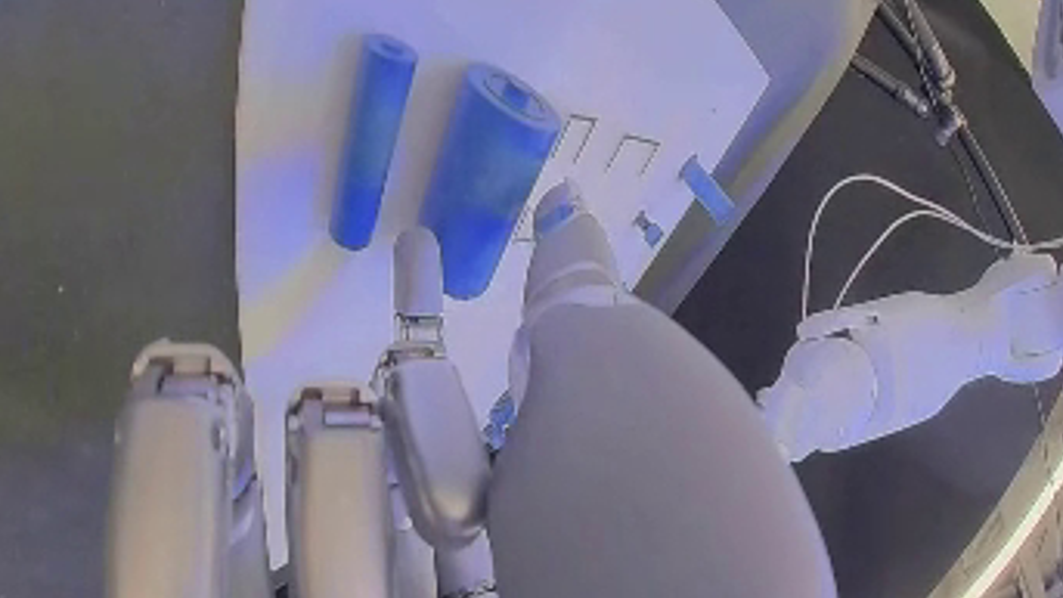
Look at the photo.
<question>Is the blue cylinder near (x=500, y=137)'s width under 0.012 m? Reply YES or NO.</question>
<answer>NO</answer>
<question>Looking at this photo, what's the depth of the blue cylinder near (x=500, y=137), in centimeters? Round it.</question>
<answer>11</answer>
